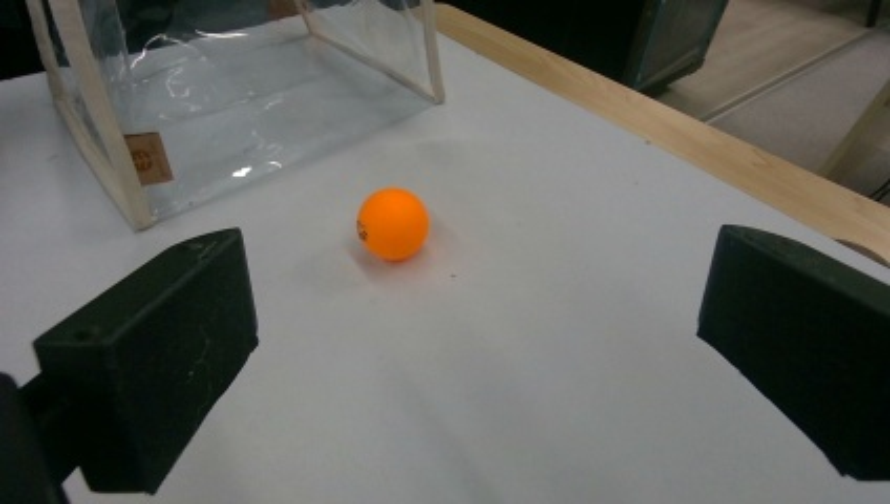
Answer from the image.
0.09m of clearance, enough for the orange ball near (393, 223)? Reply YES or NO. YES
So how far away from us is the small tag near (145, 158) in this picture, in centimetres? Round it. About 26cm from the camera.
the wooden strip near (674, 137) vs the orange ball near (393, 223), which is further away The wooden strip is the more distant one.
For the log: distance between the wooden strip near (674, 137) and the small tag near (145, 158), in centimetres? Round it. Roughly 40cm in a straight line.
